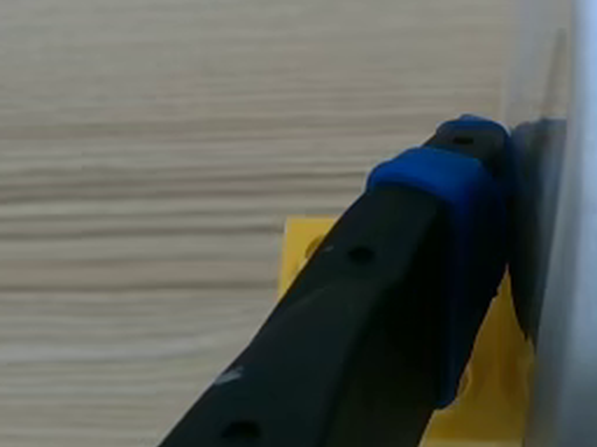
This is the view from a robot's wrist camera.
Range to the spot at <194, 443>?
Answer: 8.8 cm
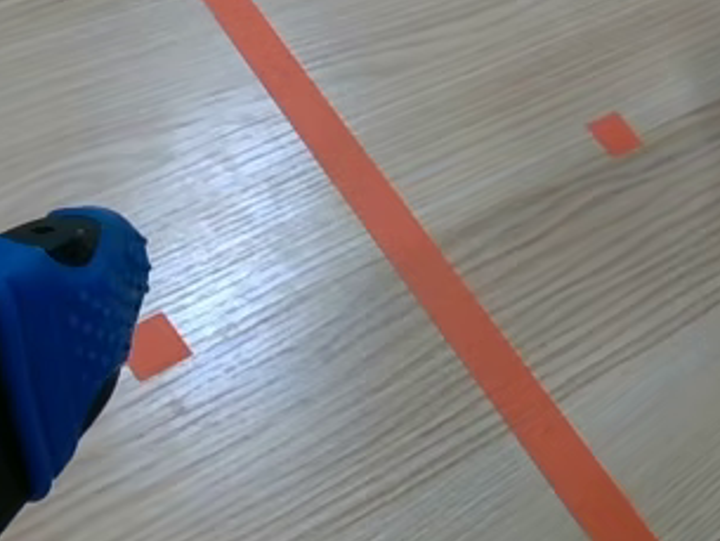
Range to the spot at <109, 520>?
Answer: 28.7 cm
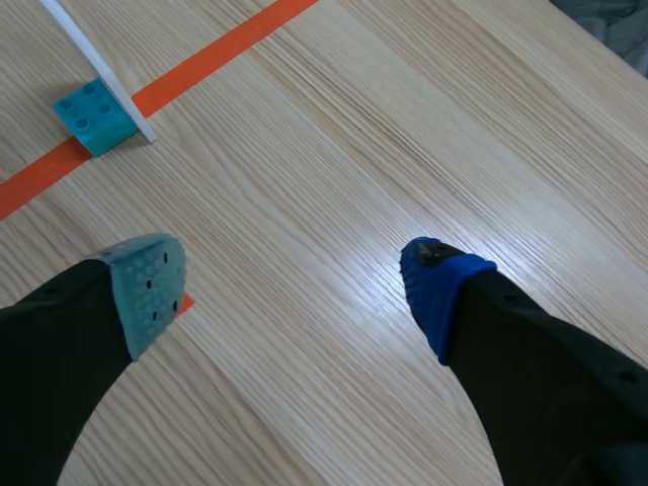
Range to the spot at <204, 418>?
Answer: 21.8 cm
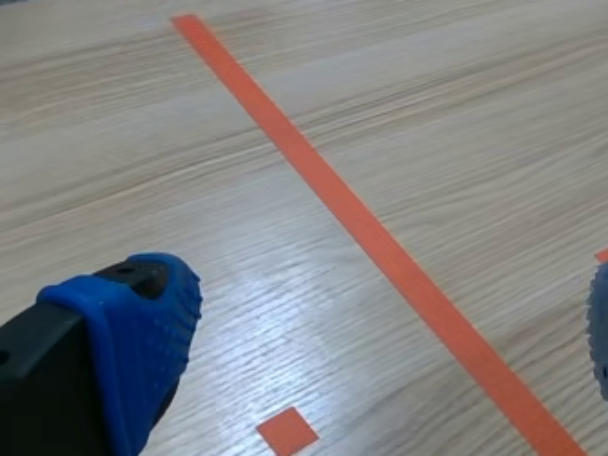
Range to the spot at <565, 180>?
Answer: 44.6 cm
